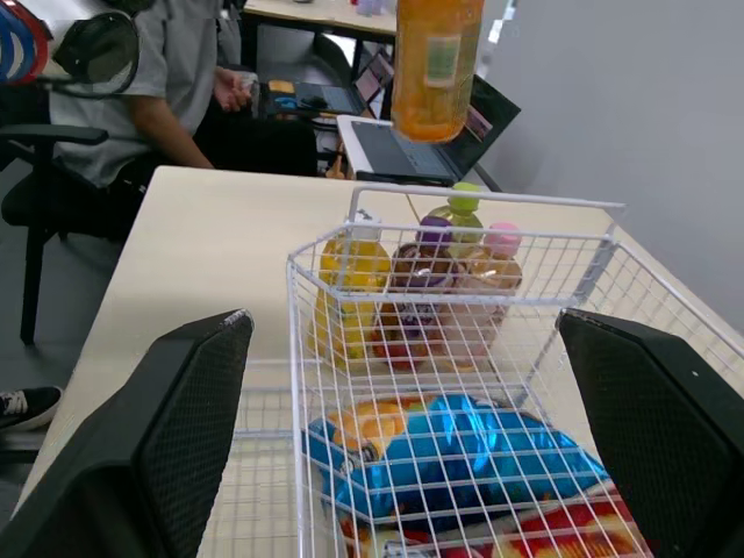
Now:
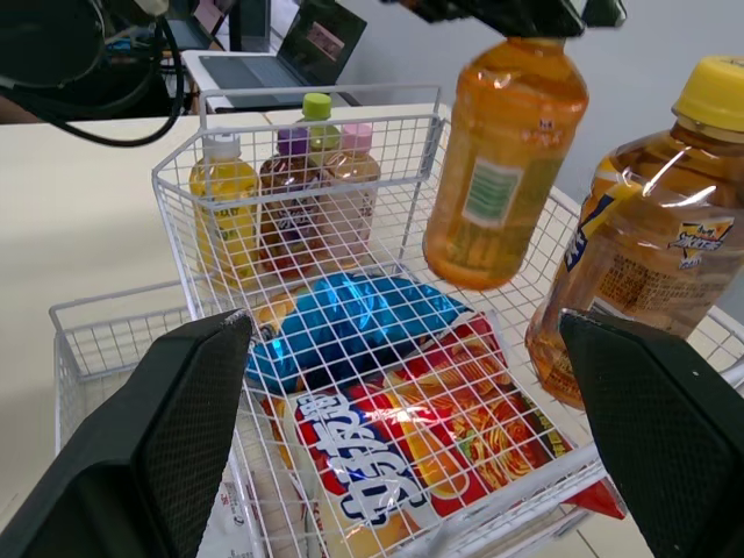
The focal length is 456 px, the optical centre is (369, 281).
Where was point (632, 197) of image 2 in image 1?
out of view
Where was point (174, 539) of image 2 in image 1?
on the gripper
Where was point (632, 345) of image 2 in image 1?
on the gripper
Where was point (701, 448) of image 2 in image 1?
on the gripper
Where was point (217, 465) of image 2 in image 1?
on the gripper
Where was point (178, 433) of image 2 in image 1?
on the gripper
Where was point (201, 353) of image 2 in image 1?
on the gripper
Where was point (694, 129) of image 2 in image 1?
out of view
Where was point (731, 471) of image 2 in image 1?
on the gripper
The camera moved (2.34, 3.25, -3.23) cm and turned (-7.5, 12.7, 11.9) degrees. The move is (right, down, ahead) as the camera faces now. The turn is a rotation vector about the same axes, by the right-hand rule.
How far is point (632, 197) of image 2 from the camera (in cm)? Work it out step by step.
Match in image 1: out of view, so can't triangulate
Estimated depth ≈ 19.1 cm
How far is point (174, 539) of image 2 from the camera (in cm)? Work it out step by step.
Match in image 1: it moves with the camera, so can't triangulate
Estimated depth ≈ 6.4 cm
